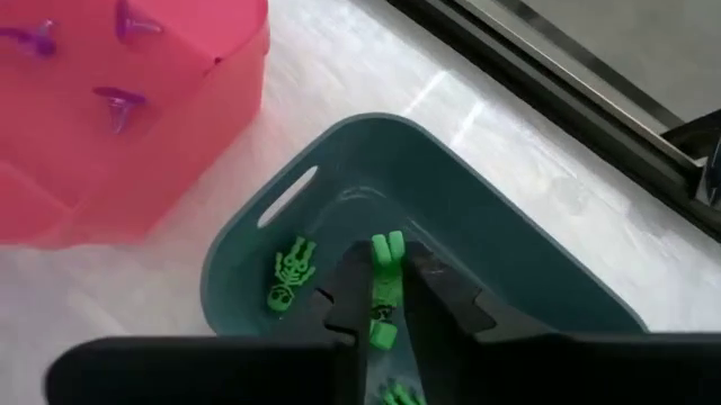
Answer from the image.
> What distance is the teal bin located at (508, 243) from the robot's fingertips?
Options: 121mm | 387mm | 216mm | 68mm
68mm
